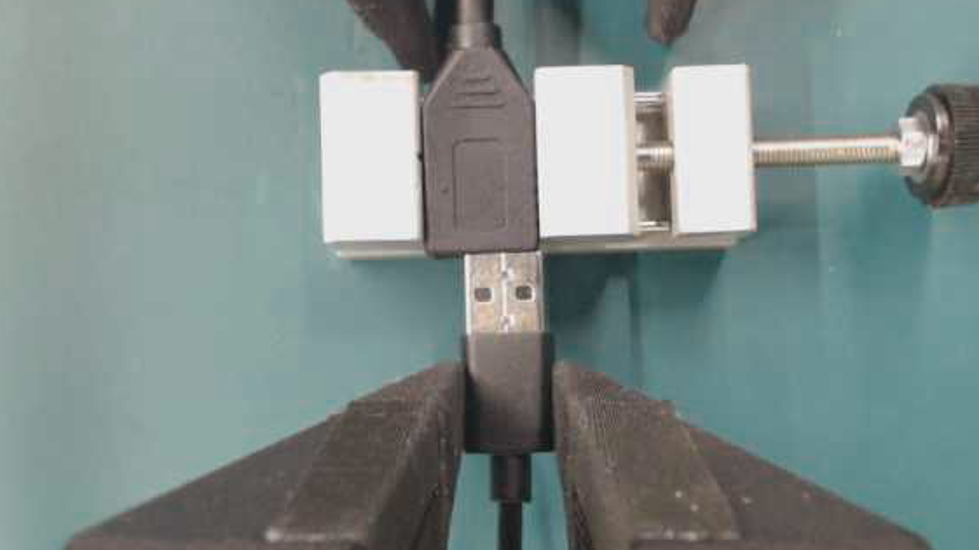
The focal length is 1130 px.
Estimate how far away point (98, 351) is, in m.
0.203
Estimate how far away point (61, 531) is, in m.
0.203
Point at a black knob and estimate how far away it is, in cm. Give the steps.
Location: (958, 175)
Endpoints: (952, 205), (955, 85)
Apparent size = √((955 - 952)² + (205 - 85)²) = 120 px
Actual size ≈ 1.9 cm
Depth = focal length · actual size / apparent size = 1130 · 1.9 / 120 = 17.9 cm
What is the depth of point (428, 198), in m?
0.183
